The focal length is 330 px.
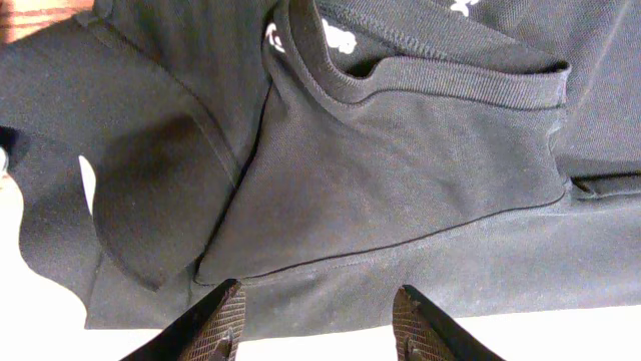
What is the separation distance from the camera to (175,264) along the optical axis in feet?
0.61

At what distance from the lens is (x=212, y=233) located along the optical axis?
189 millimetres

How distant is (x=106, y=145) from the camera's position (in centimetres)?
15.7

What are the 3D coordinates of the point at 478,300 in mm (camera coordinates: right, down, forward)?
(112, 86, 233)

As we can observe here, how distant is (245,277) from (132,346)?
4.06 inches

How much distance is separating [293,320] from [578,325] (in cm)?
22.9

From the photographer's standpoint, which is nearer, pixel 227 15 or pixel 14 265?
pixel 227 15

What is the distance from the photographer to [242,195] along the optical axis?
17.7 cm

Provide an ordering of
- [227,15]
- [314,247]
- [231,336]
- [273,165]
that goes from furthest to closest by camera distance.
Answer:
[314,247]
[273,165]
[227,15]
[231,336]

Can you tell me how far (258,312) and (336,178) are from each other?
0.11 metres

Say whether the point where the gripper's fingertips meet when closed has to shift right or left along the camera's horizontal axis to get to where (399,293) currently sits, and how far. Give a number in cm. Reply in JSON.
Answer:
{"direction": "right", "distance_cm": 2.3}

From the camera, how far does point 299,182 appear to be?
17.7 centimetres

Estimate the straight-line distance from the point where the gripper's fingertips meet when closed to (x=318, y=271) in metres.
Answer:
0.12

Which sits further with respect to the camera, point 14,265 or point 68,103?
point 14,265

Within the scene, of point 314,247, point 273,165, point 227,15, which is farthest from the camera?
point 314,247

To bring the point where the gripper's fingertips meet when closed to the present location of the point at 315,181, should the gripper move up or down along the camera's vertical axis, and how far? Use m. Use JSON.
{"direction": "up", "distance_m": 0.034}

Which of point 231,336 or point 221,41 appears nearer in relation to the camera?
point 231,336

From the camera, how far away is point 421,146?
0.569 ft

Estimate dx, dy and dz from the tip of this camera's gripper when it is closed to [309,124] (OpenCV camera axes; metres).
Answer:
(-0.005, -0.062, 0.067)

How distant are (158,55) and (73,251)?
0.13 m

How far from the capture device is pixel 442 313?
7.3 centimetres

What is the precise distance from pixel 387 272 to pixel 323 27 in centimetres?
15.2

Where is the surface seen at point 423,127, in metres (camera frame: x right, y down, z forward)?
(0.052, -0.028, 0.168)

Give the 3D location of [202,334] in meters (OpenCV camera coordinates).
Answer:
(-0.024, 0.031, 0.065)

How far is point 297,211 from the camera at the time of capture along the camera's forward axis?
0.18 metres

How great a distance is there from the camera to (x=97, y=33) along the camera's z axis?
0.14 metres
